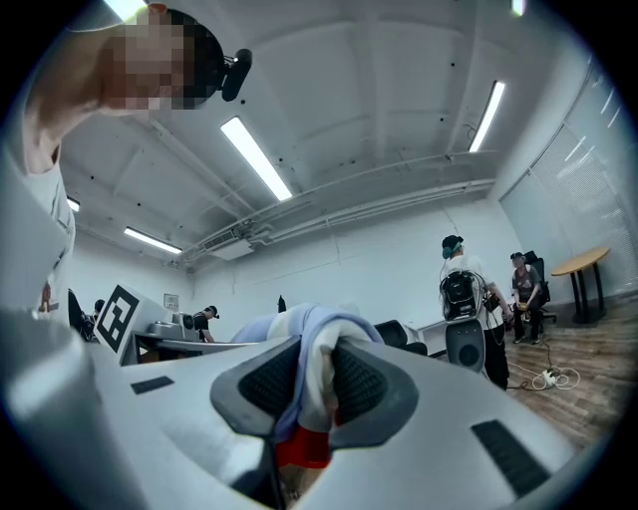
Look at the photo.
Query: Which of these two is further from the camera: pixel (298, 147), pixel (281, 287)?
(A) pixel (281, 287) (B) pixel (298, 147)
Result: (A) pixel (281, 287)
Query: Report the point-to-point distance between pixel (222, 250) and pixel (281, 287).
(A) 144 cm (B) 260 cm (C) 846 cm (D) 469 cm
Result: (A) 144 cm
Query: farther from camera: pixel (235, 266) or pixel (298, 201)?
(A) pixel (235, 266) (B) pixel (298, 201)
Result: (A) pixel (235, 266)
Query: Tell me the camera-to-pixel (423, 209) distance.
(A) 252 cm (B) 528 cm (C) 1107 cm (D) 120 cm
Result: (A) 252 cm
